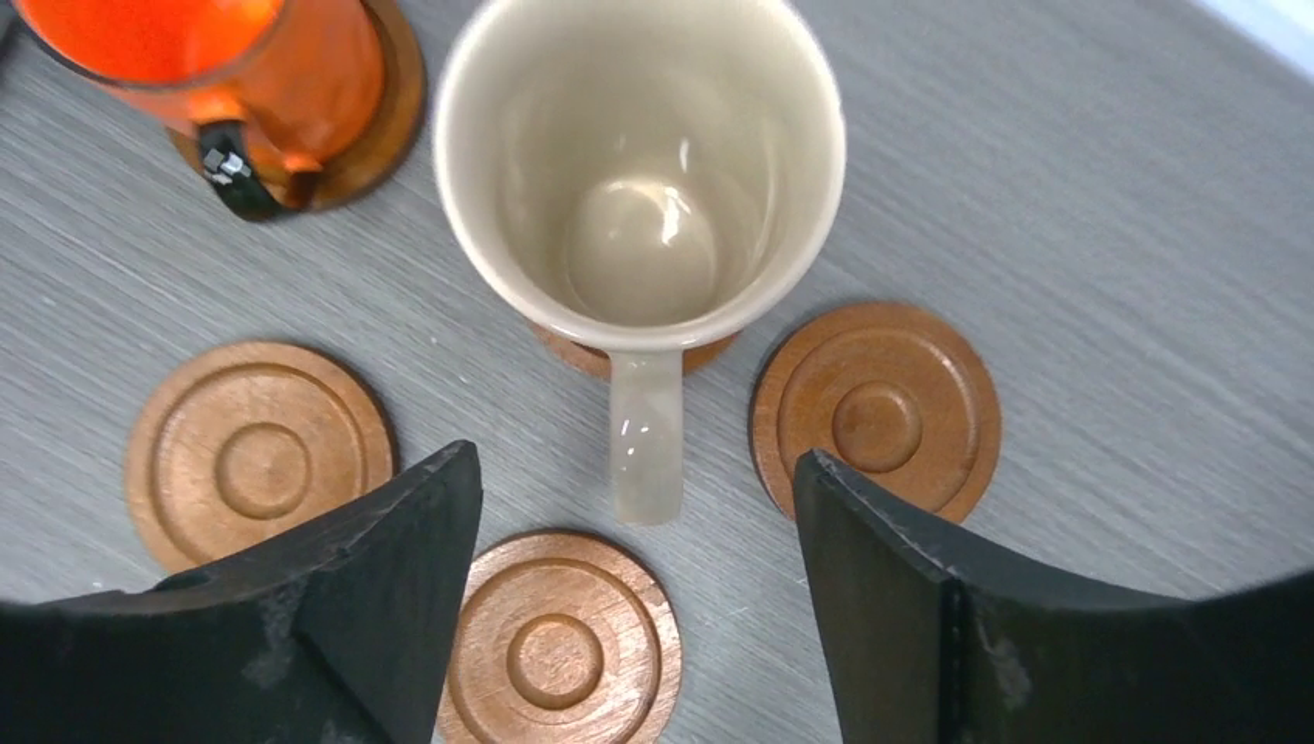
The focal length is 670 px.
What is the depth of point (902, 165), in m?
0.301
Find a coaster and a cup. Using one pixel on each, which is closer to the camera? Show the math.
Coaster: pixel (873, 386), depth ~ 29.4 cm
Cup: pixel (640, 117), depth ~ 20.6 cm
Depths: 20.6 < 29.4
Closer: cup
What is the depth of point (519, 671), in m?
0.284
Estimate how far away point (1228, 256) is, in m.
0.308
